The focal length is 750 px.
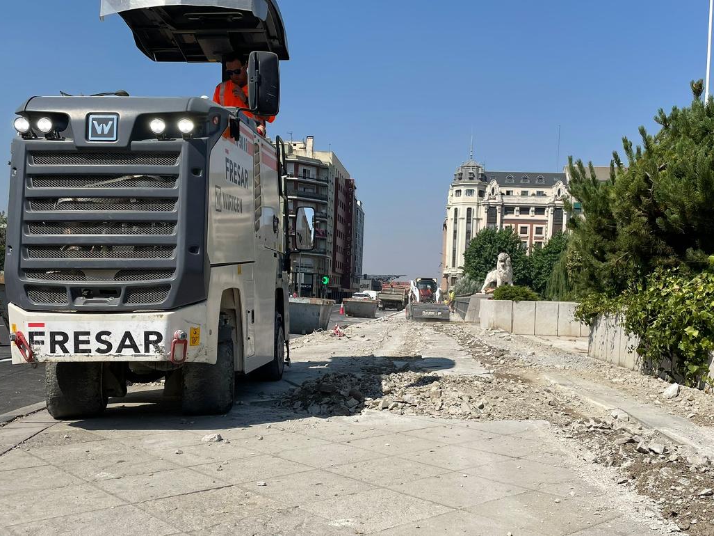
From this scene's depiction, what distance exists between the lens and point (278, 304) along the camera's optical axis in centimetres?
1039

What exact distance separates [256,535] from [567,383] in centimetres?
709

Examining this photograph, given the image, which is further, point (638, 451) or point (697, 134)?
point (697, 134)

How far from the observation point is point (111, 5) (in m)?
9.07

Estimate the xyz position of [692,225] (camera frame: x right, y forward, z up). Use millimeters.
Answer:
(4608, 10178, 586)

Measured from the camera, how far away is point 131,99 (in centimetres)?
671

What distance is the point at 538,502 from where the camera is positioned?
15.5ft

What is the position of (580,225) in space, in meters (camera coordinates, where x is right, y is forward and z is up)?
(4.21, 14.05, 0.79)

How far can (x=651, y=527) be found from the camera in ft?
13.9

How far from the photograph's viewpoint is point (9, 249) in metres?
6.69

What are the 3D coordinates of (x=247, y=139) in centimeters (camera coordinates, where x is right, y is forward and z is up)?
(-114, 795, 135)

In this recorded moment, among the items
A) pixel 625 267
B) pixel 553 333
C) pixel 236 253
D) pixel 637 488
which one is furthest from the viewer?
pixel 553 333

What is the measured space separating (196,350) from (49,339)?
1232mm

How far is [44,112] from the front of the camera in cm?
666

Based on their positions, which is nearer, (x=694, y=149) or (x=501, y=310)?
(x=694, y=149)

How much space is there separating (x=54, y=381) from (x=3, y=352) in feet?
22.8

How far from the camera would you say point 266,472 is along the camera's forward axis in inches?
213

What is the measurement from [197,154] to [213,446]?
98.5 inches

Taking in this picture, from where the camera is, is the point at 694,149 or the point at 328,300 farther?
the point at 328,300

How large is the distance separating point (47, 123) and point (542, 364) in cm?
947

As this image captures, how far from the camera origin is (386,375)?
10804 millimetres

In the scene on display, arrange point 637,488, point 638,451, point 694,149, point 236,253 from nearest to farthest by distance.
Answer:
point 637,488
point 638,451
point 236,253
point 694,149

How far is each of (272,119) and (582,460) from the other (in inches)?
211
